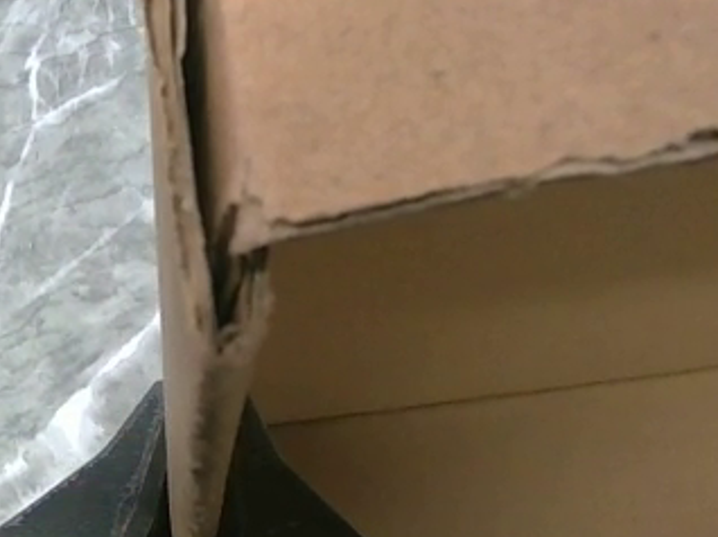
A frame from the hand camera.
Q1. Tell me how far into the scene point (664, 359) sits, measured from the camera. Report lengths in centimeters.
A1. About 23.9 centimetres.

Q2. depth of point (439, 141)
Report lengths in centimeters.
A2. About 6.7 centimetres.

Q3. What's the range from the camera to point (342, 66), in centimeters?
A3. About 7.0 centimetres.

